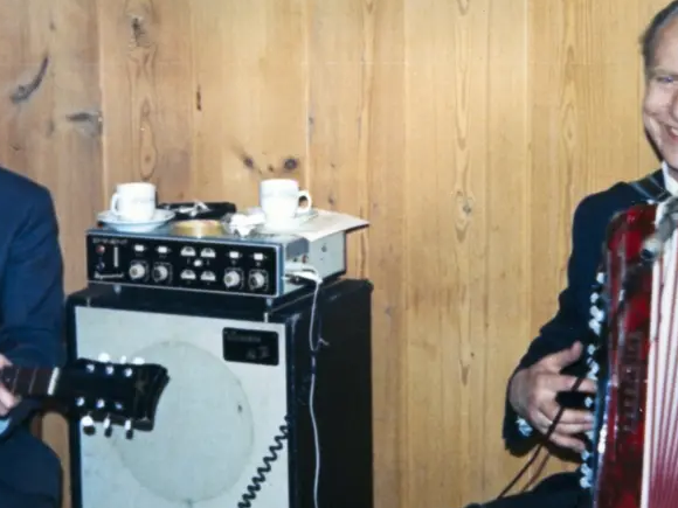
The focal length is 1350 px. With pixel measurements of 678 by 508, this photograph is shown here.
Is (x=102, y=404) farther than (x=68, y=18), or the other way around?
(x=68, y=18)

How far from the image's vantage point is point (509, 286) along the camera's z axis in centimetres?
247

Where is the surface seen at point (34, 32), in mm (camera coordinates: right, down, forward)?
(-602, -439, 2680)

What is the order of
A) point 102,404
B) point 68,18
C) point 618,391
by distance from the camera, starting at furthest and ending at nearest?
point 68,18 > point 102,404 > point 618,391

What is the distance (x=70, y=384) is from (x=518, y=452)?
2.74 ft

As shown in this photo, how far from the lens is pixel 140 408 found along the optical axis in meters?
2.19

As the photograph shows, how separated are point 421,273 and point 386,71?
0.38 metres

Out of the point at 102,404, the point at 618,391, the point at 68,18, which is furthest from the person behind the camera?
the point at 68,18

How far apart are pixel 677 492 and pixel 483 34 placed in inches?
38.1

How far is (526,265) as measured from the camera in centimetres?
245

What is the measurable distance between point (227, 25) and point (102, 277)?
545mm

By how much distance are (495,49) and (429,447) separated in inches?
30.0

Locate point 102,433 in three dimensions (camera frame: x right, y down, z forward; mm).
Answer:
(-417, 317, 2430)

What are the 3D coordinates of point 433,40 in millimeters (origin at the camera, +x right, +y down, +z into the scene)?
(170, -387, 2431)

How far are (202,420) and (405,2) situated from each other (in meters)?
0.83

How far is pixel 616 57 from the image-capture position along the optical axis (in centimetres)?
232

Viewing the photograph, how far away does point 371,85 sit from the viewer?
248 centimetres

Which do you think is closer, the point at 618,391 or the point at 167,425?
the point at 618,391

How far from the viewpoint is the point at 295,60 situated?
8.30ft

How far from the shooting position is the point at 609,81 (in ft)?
7.66

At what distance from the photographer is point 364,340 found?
8.22 ft

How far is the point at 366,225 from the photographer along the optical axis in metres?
2.52
